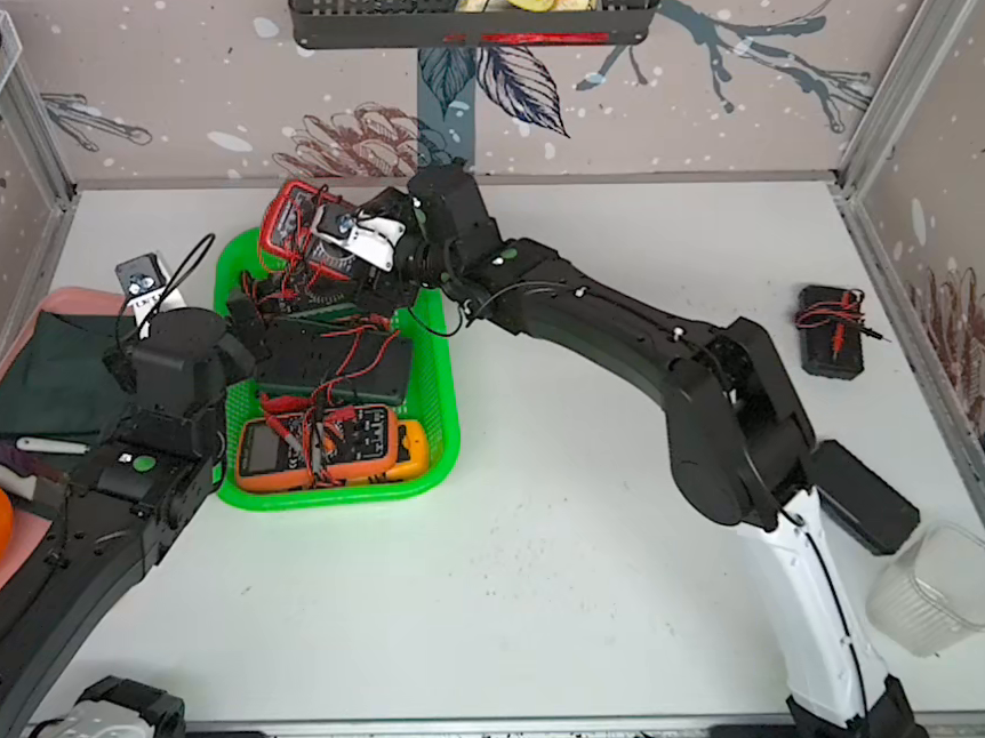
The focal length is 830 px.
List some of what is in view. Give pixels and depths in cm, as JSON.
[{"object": "black face-down multimeter", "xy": [345, 357], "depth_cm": 91.8}, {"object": "yellow multimeter", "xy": [411, 463], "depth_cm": 89.3}, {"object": "orange black multimeter", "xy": [327, 444], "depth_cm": 86.5}, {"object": "small black multimeter", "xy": [830, 318], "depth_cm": 101.8}]
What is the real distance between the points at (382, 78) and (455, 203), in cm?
44.6
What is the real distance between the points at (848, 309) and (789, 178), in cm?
29.0
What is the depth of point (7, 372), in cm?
102.0
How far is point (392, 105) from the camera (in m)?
1.20
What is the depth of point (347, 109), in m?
1.20
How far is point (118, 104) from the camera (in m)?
1.19
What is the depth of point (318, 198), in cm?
91.8
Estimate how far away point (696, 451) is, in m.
0.58
